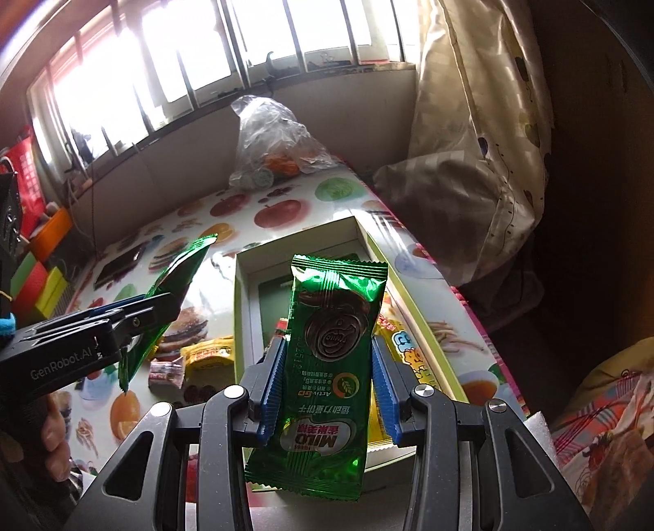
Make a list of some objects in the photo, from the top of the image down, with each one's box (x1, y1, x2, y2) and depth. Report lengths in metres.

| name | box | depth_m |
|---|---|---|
| clear plastic bag | [229, 95, 338, 190] | 0.422 |
| green cardboard box | [234, 216, 468, 470] | 0.290 |
| black smartphone | [94, 242, 148, 289] | 0.417 |
| yellow snack packet | [374, 292, 441, 390] | 0.187 |
| yellow snack packet | [180, 335, 235, 371] | 0.210 |
| small wrapped candy | [148, 357, 185, 389] | 0.197 |
| yellow snack packet | [367, 390, 392, 448] | 0.140 |

